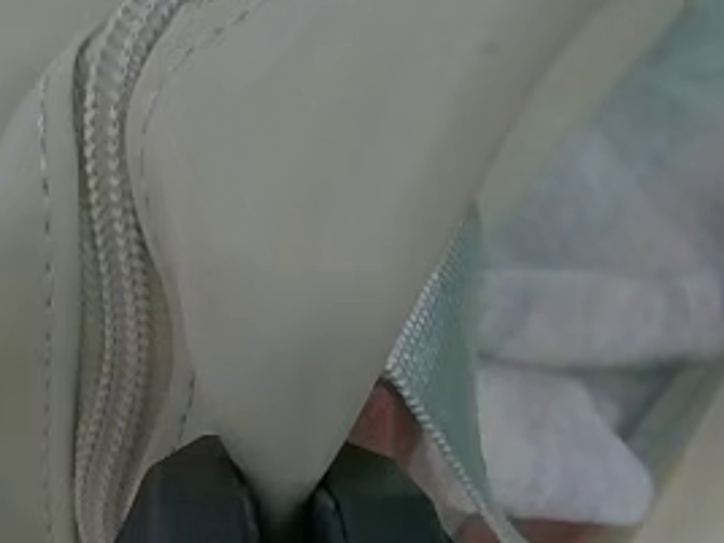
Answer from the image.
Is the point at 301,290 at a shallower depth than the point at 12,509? Yep
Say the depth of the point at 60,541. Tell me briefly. The z-distance from the camera to the point at 60,541 is 0.111 m.
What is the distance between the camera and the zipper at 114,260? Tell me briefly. In camera coordinates, the zipper at 114,260 has a depth of 0.096 m.
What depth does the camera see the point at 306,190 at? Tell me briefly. The camera sees the point at 306,190 at a depth of 0.088 m.
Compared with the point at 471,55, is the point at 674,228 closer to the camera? Nope
